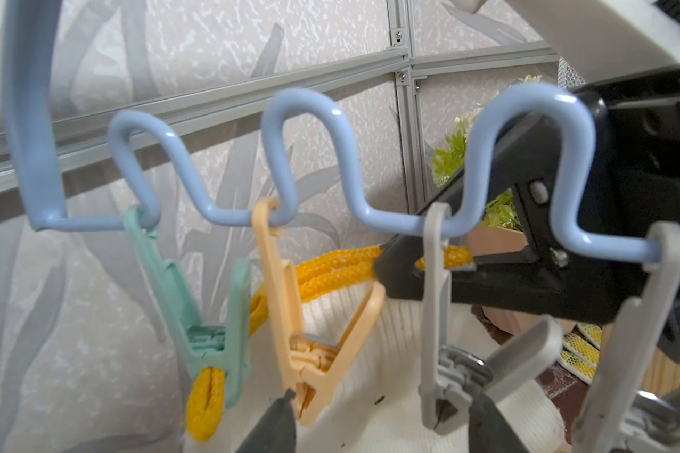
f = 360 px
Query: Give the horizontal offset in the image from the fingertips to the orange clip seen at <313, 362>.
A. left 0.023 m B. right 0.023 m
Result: A
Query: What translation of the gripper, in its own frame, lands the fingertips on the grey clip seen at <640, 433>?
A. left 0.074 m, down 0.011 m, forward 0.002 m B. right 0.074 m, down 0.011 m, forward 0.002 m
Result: B
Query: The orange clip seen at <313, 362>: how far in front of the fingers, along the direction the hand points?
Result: 0.024 m
